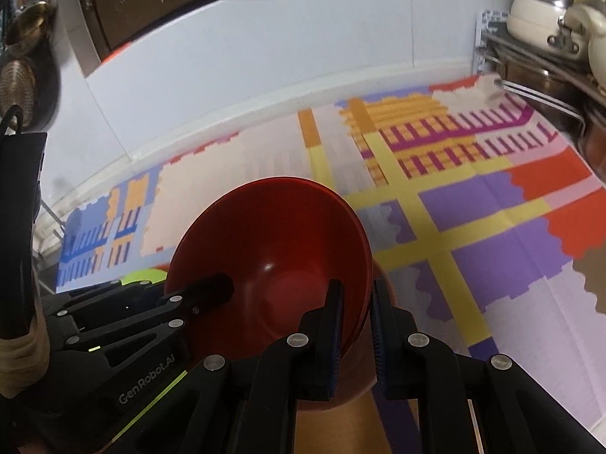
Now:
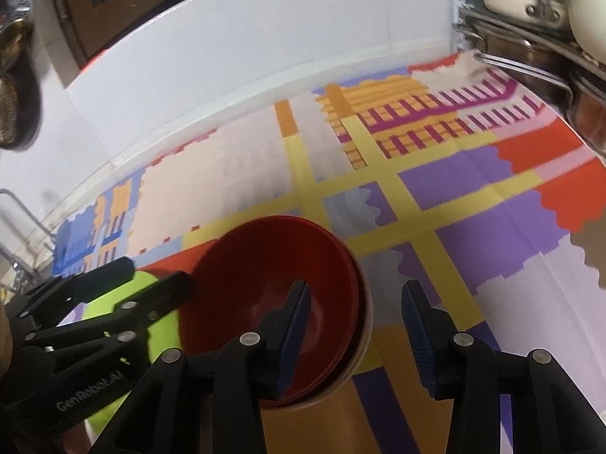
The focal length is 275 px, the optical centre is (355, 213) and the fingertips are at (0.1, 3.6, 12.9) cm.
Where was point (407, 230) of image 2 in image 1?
[425, 249]
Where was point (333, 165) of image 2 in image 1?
[355, 180]
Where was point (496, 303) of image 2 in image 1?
[502, 321]
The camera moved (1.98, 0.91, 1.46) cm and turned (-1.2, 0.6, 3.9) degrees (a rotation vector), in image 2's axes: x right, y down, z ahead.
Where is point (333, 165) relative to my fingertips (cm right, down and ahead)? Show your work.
In image 1: (355, 180)
Lens distortion: small
Without the rotation = (355, 180) rotated by (1.2, -0.6, -3.9) degrees = (350, 174)
Shift in x = 350 - 333 = 17 px
Pixels from centre = 350 - 355 = -5 px
Depth = (focal length * move right - pixels from centre * move ahead) / shift = (275 * 1.98 - (-5) * 1.46) / 17 = (544.5 - (-7.3)) / 17 = 551.8 / 17 = 32.5 cm
Right of the camera = (x - centre x) * depth / focal length = (333 - 355) * 32.5 / 275 = -2.6 cm
Down from the camera = (y - centre y) * depth / focal length = (165 - 213) * 32.5 / 275 = -5.7 cm
Offset = (right, down, depth) - fingertips = (-2.6, -5.7, 32.5) - (0.1, 3.6, 12.9) = (-2.7, -9.3, 19.6) cm
Between the fingers? no
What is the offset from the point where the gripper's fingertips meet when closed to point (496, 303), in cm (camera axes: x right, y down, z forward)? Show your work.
In image 1: (502, 321)
Lens distortion: too large to triangulate
Depth by eye: about 19.0 cm
Right of the camera: about 11.2 cm
Down from the camera: about 7.2 cm
Offset = (right, down, depth) - fingertips = (11.2, 7.2, 19.0) - (0.1, 3.6, 12.9) = (11.1, 3.6, 6.1) cm
Between the fingers? no
